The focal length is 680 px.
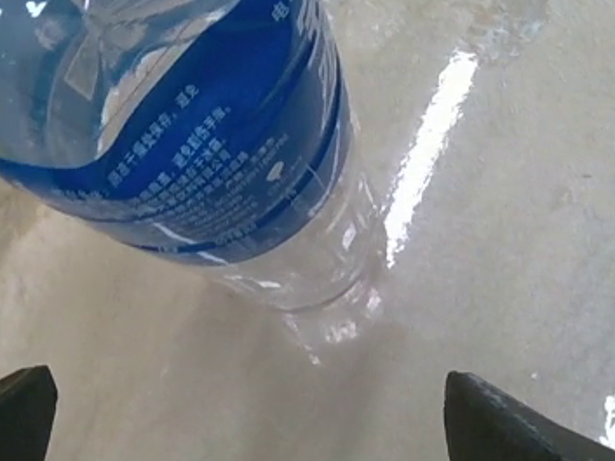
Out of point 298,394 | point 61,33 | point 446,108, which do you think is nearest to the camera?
point 61,33

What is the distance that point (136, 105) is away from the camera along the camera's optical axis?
0.301 ft

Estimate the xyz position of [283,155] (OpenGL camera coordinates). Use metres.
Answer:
(-0.004, 0.013, -0.117)

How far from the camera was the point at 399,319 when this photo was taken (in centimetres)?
23.8

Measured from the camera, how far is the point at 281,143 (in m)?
0.115

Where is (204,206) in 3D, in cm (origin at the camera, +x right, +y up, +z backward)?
(-1.7, 0.4, -11.2)

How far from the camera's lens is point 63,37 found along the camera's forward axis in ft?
0.272

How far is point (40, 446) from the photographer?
137 mm

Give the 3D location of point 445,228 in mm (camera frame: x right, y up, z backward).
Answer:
(49, 0, -245)

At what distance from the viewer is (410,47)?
267 mm

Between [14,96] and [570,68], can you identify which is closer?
[14,96]

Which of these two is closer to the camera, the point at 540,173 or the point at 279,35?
the point at 279,35

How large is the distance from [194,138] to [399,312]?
15.4 centimetres

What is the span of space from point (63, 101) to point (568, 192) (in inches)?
7.75

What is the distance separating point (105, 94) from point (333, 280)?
136 millimetres

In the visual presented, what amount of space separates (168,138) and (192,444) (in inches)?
6.61

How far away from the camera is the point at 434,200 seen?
0.814 ft

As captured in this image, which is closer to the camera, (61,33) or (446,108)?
(61,33)

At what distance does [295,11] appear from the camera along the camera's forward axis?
0.335ft

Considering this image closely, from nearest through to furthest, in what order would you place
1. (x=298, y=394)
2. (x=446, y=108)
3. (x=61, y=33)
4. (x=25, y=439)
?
1. (x=61, y=33)
2. (x=25, y=439)
3. (x=298, y=394)
4. (x=446, y=108)

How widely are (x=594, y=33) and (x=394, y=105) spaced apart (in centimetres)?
7.7

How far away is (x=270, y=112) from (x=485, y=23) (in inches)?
7.24

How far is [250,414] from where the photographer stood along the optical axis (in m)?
0.237
